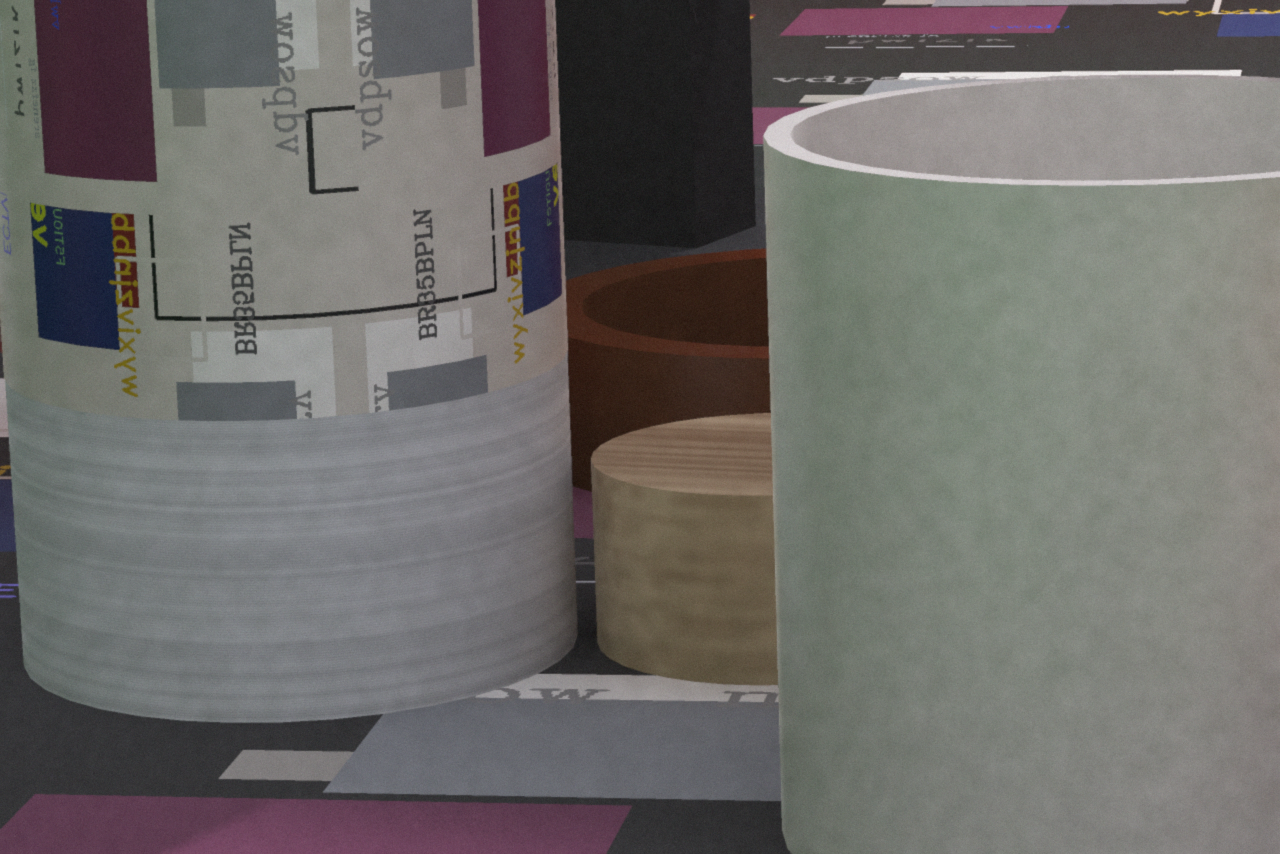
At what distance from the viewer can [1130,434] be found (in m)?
0.465

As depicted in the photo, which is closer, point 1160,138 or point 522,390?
point 1160,138

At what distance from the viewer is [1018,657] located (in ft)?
1.552

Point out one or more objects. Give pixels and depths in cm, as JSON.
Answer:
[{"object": "mug", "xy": [1028, 466], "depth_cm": 46.8}]

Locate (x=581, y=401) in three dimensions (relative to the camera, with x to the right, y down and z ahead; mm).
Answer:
(-9, -4, 685)

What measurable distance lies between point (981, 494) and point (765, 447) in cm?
12.9

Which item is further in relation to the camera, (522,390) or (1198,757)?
(522,390)

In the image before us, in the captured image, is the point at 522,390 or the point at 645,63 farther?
the point at 645,63

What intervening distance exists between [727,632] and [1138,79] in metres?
0.095

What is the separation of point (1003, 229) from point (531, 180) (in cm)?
12.4

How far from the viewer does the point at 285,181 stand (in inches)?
21.76

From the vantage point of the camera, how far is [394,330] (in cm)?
56.1

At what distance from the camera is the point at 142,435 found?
0.564 m

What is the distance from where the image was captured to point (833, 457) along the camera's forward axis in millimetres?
485

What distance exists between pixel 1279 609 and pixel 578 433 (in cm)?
23.0

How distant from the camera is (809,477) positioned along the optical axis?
1.607 feet

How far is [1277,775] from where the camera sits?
0.475 meters

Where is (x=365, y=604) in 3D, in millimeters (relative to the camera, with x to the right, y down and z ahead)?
(-35, 23, 567)
